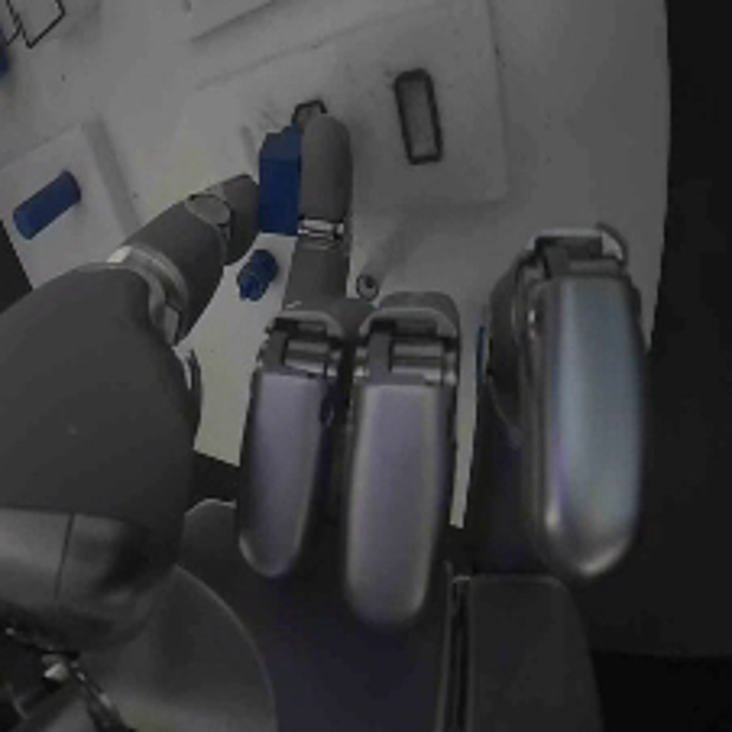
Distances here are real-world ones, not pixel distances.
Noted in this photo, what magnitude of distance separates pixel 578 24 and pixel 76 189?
0.229 m

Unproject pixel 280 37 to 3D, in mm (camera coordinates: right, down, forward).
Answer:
(-25, -89, 131)

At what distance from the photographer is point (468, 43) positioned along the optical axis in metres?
0.111

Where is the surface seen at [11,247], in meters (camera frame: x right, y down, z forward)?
(-0.304, -0.073, 0.290)

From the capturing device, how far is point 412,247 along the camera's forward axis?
0.535 ft

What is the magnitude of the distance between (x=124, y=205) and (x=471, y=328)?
172 mm

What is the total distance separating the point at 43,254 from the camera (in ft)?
0.769

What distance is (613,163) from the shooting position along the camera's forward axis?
0.124 metres

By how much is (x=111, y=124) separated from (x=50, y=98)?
52 mm

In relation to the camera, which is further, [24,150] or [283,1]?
[24,150]

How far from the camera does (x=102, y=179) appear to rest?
0.591 feet

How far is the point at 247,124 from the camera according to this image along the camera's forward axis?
0.477 feet

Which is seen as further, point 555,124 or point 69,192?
point 69,192

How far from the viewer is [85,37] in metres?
0.148

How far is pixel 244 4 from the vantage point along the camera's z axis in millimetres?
120

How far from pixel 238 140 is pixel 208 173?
25 mm

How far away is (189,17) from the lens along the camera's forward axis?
126mm

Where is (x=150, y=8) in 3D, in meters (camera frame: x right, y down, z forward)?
(-0.080, -0.113, 0.134)

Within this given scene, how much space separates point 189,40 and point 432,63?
0.311 ft

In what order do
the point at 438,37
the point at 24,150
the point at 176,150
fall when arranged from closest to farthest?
the point at 438,37 < the point at 176,150 < the point at 24,150

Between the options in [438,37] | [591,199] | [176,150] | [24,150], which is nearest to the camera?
[438,37]

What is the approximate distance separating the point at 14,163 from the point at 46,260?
0.059 meters
